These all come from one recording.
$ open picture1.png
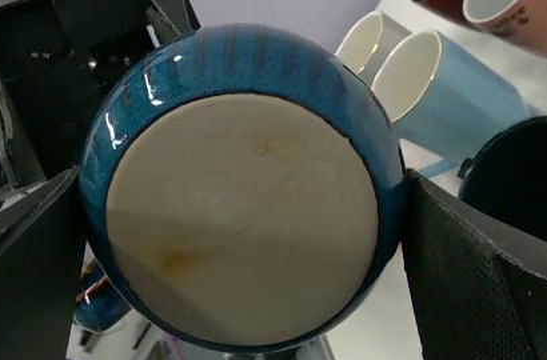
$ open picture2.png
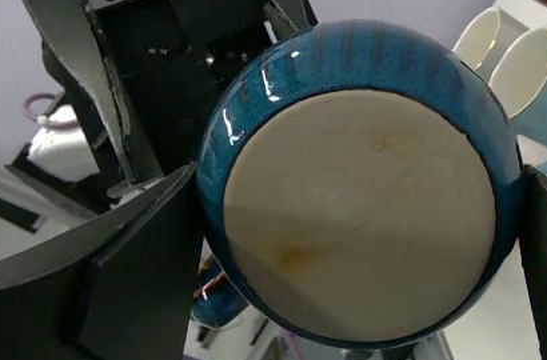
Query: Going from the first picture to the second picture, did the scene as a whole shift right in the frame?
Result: yes
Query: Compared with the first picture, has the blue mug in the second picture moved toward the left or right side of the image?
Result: right
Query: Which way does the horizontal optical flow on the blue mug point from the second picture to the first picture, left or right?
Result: left
